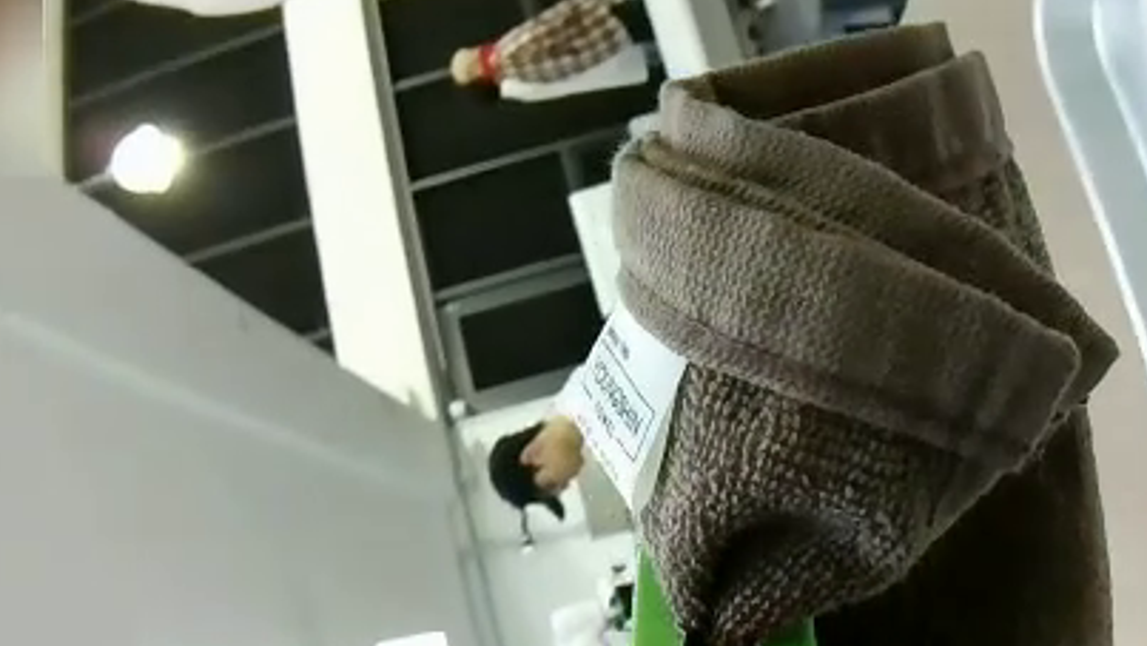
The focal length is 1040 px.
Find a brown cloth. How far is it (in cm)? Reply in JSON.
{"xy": [826, 223], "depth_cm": 11.4}
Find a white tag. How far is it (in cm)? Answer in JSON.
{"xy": [616, 396], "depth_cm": 12.7}
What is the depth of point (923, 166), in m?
0.132
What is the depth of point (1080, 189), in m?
0.532
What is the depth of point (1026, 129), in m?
0.582
